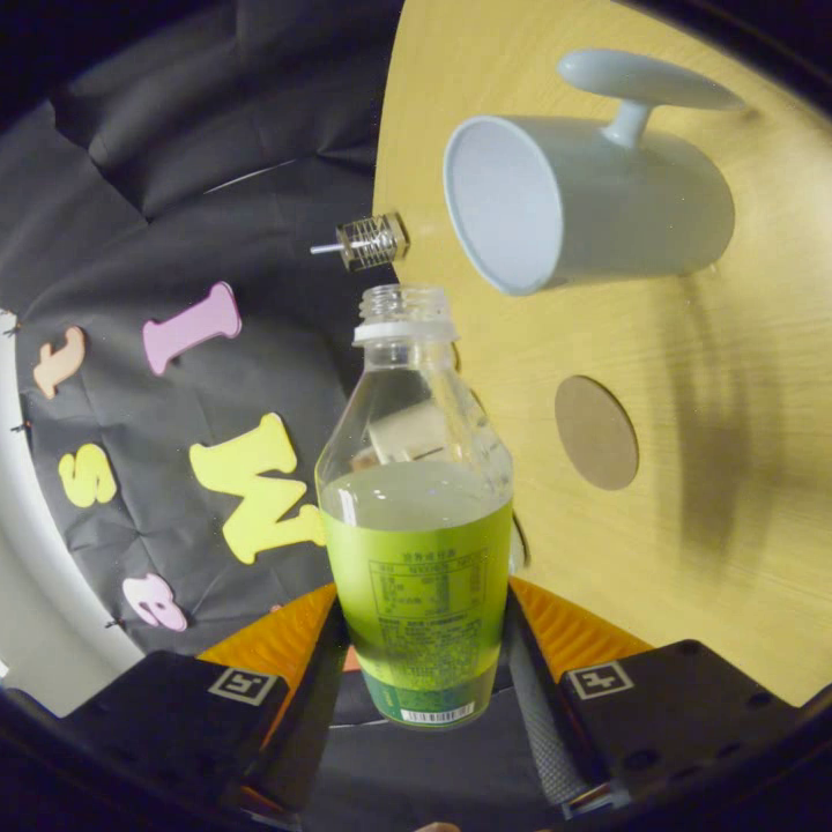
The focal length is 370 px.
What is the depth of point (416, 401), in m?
0.11
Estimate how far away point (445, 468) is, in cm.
10.1
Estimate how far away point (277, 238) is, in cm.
73.8
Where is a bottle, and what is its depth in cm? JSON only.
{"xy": [414, 469], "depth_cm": 10.0}
